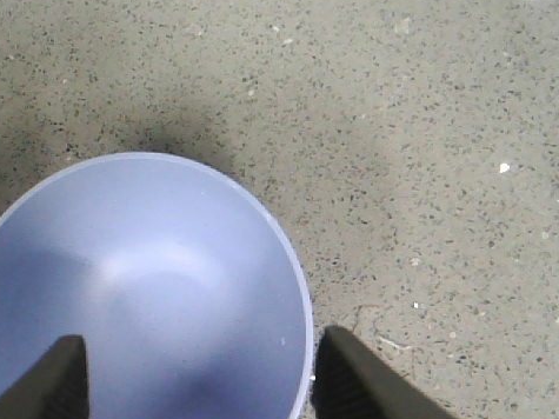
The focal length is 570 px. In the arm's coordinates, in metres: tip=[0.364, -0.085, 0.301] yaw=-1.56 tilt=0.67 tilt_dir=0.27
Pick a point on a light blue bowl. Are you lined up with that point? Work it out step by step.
Light blue bowl: at (145, 254)
Where the gripper would land if lowered straight down: (273, 377)
Gap right in the image ≈ -0.066 m
Gap up in the image ≈ 0.065 m
Image right, in the arm's axes = (cos(yaw), sin(yaw)) = (cos(-1.56), sin(-1.56)) = (0.011, -1.000)
Image up, in the arm's axes = (-sin(yaw), cos(yaw)) = (1.000, 0.011)
Move = gap right × image right + gap up × image up = -0.066 × (0.011, -1.000) + 0.065 × (1.000, 0.011) = (0.064, 0.067) m
New position = tip + move = (0.364, -0.085) + (0.064, 0.067) = (0.428, -0.018) m
Distance to move = √(0.064² + 0.067²) = 0.093 m
Lined up (within 0.02 m)? 0.093 ≥ 0.02, so no
